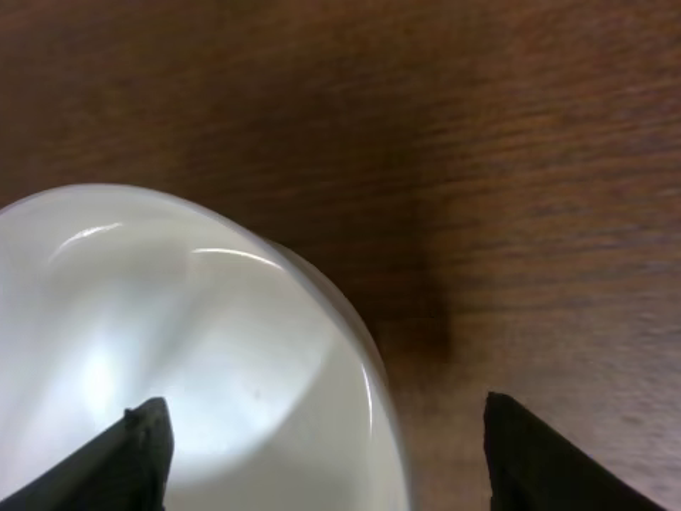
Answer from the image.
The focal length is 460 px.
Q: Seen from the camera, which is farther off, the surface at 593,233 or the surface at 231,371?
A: The surface at 231,371.
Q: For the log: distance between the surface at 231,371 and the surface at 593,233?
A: 10.1 cm.
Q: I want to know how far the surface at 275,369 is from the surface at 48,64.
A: 12.3 cm.
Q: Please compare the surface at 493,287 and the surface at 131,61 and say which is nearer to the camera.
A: The surface at 493,287.
